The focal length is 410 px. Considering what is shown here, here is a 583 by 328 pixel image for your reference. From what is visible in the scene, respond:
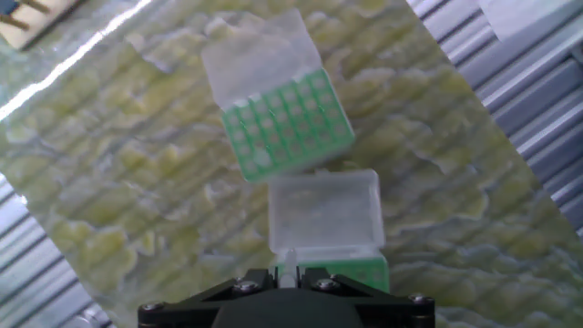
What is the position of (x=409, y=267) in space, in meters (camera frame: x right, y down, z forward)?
(0.160, 0.148, 0.572)

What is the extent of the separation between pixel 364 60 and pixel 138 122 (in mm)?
329

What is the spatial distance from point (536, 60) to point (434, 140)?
0.554 feet

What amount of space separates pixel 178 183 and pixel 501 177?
44.6 centimetres

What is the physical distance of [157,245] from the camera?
0.595 m

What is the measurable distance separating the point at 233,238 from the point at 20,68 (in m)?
0.392

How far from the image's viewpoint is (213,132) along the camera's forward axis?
58.0cm

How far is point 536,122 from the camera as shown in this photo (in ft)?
1.816

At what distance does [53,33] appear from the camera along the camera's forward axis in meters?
0.587

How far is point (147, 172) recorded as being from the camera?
0.590 m

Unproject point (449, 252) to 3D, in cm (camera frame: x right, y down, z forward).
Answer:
(21.3, 12.7, 56.7)

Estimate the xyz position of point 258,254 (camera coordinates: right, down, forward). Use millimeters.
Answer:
(-51, 134, 586)

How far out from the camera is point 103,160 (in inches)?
23.35

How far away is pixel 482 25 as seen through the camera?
1.805 ft

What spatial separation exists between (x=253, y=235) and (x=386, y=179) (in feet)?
0.665

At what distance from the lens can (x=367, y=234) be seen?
57.0 cm

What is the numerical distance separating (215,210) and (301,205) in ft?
0.408

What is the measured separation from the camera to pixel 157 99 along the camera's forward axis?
583 millimetres
